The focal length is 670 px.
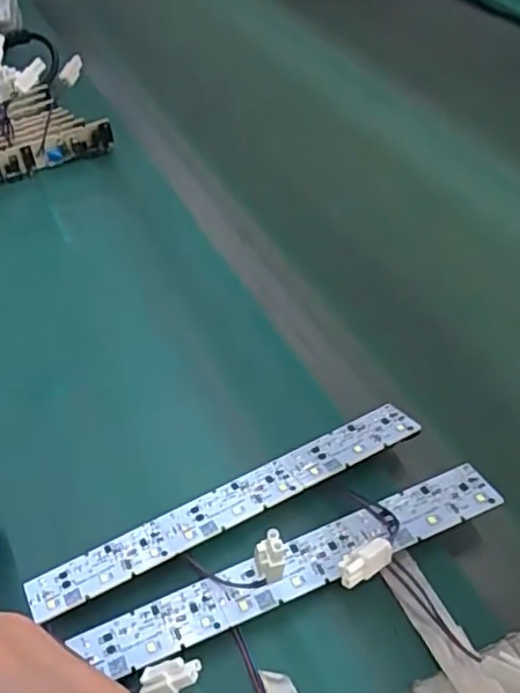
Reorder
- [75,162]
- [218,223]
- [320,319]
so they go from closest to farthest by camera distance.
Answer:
[320,319], [218,223], [75,162]

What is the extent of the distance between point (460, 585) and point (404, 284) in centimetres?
19.4

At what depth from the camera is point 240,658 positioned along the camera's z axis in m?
0.26

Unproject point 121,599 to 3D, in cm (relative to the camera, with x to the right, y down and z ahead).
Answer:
(-5.9, 10.7, 27.0)

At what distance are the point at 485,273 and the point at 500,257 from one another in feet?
0.06

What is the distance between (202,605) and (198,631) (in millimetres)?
11

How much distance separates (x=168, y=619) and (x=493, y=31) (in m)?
0.61

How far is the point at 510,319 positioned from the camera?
410mm

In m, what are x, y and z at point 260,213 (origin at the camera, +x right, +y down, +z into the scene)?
(-0.002, -0.094, 0.491)

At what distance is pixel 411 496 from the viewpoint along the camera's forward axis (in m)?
0.30

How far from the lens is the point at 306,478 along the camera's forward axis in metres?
0.30

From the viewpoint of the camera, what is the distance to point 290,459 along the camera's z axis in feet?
1.03

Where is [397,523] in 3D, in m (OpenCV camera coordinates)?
(0.057, 0.076, 0.290)

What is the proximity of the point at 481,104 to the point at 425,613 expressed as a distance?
0.45 m

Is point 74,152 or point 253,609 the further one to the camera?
point 74,152

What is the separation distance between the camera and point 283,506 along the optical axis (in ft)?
0.97

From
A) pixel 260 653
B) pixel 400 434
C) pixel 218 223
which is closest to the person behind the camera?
pixel 260 653

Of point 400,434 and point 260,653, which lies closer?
point 260,653

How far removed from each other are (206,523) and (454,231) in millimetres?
269

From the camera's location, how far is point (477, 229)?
464 mm

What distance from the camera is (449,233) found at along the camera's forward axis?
456mm

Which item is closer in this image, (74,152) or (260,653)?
(260,653)

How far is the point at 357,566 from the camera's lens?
0.848ft
